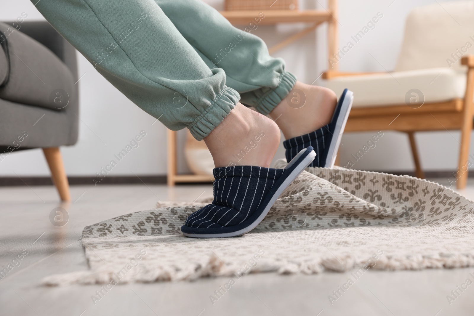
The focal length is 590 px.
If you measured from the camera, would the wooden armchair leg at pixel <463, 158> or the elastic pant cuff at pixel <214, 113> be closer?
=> the elastic pant cuff
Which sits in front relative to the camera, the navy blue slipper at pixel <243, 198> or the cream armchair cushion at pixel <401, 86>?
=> the navy blue slipper
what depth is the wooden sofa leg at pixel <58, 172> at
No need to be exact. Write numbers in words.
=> six feet
